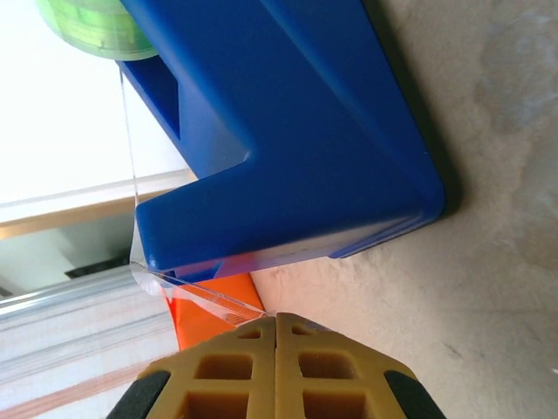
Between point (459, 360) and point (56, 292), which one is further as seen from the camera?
point (56, 292)

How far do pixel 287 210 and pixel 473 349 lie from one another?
0.06 meters

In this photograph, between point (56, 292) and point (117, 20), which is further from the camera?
point (56, 292)

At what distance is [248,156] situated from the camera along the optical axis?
0.07 metres

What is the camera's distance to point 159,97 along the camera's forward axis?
110 millimetres

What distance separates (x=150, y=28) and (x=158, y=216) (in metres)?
0.04

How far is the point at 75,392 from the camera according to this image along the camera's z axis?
30.70 inches

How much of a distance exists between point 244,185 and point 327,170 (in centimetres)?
1.7

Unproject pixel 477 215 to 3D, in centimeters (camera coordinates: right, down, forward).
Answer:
(4.4, 0.2, 7.4)

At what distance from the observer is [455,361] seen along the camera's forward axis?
0.09m

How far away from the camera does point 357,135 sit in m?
0.07

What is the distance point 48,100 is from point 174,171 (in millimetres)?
283

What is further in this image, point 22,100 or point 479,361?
point 22,100

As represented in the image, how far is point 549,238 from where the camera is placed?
0.06m

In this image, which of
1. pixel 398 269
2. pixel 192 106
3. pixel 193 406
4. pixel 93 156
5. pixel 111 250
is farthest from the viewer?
pixel 111 250

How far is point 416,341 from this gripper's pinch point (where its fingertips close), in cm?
4.4

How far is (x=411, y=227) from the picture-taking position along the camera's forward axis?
3.14 inches

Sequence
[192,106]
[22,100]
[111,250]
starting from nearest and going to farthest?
1. [192,106]
2. [22,100]
3. [111,250]

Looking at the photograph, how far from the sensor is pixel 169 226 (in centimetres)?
6.3

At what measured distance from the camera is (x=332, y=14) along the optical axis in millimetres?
78

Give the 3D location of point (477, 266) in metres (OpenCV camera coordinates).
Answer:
(0.046, 0.013, 0.078)

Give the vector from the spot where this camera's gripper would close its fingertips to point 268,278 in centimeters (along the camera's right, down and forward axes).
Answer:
(-0.7, 1.7, 15.6)

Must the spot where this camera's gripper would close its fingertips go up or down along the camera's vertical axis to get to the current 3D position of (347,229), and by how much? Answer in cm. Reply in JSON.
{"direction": "up", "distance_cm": 2.9}

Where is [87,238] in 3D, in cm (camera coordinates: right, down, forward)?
(-181.4, 30.0, 326.9)

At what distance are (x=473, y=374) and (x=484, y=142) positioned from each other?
2.29 inches

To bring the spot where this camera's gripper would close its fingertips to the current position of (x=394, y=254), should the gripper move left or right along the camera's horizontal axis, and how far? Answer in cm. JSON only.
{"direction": "right", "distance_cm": 3.5}
